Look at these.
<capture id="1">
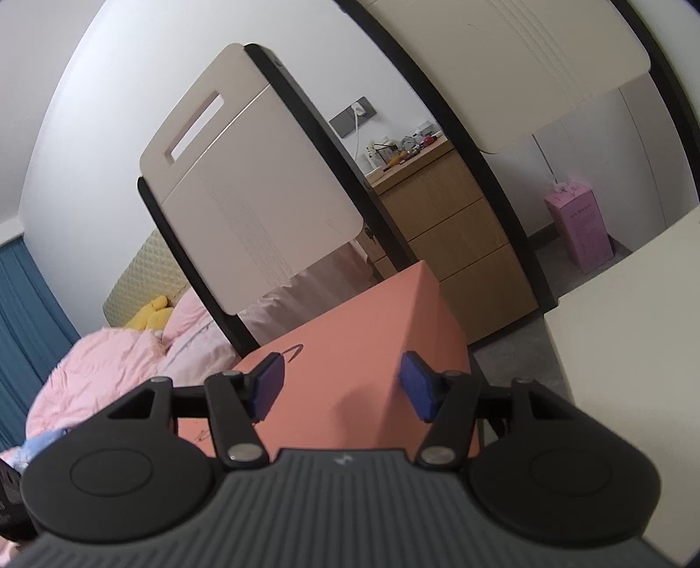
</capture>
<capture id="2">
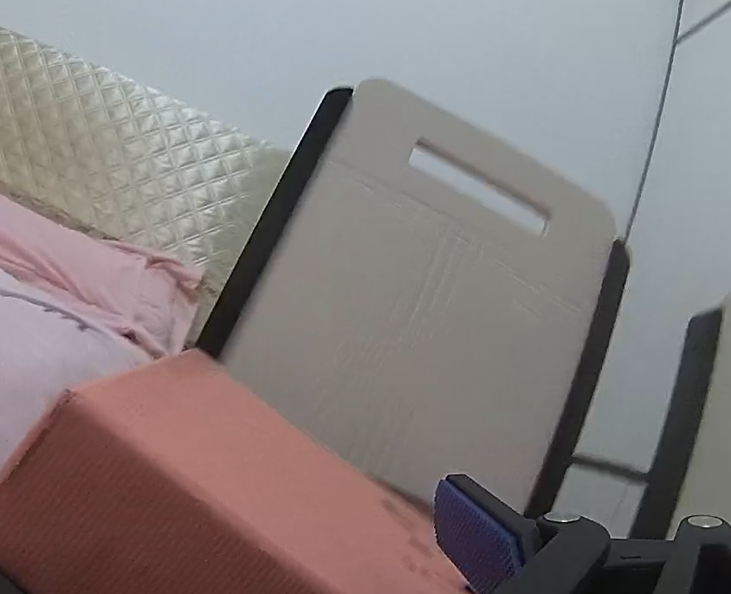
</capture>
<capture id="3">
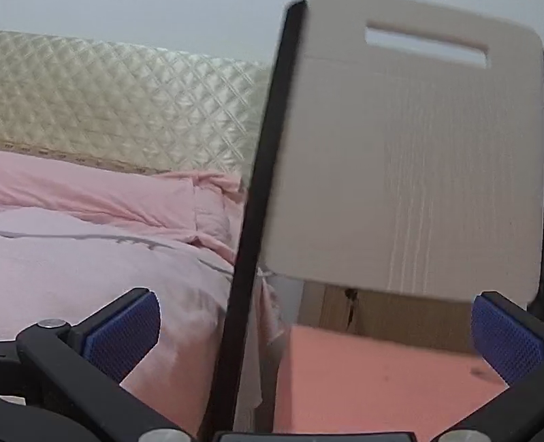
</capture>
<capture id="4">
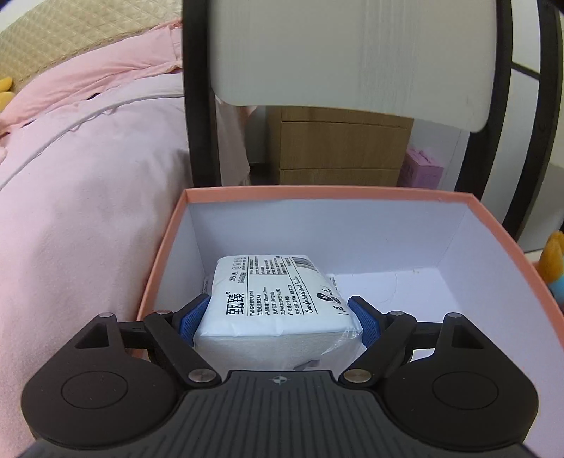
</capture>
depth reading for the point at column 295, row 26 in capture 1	99 cm
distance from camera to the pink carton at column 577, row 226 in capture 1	79 cm
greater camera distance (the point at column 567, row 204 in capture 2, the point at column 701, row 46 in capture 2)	The point at column 701, row 46 in capture 2
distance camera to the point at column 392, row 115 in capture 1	108 cm
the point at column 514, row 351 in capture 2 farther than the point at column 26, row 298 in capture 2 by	10 cm
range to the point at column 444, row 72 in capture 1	28 cm
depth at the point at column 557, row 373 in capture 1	64 cm
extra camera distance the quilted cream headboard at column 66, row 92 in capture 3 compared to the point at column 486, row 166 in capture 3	76 cm
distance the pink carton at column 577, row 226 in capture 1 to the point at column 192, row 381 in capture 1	105 cm
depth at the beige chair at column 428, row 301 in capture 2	55 cm
